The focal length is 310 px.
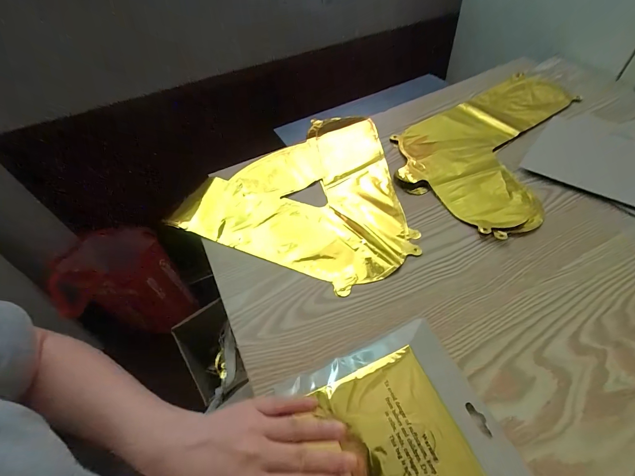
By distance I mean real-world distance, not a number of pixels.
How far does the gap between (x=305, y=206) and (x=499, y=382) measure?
304 millimetres

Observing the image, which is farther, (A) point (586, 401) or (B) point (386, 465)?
(A) point (586, 401)

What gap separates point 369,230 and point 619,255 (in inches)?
11.37

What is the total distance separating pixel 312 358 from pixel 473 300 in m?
0.19

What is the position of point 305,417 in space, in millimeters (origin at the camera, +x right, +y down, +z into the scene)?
(-10, 155, 266)

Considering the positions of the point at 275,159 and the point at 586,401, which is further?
the point at 275,159

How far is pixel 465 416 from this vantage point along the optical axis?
26.4cm

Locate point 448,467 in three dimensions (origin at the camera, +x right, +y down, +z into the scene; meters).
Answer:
(0.102, 0.177, 0.239)

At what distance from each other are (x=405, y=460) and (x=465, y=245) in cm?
24.6

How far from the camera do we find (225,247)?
0.41m

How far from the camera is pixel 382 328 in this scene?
0.32 meters

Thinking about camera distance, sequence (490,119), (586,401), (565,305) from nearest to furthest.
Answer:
(586,401)
(565,305)
(490,119)

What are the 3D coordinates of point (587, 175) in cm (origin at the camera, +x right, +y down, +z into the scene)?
(40.8, -9.4, 46.6)

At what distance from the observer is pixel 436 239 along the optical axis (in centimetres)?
39.4

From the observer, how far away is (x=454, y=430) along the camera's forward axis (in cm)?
25.8

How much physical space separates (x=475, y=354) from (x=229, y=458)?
0.24 m

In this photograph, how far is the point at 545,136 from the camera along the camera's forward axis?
50.7cm

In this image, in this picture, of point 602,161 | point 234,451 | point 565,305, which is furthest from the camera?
point 602,161

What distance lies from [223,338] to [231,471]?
0.73m

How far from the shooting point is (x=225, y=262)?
0.39 meters

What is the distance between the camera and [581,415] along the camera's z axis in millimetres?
261

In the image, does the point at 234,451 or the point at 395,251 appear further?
the point at 395,251

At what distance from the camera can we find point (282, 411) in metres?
0.27
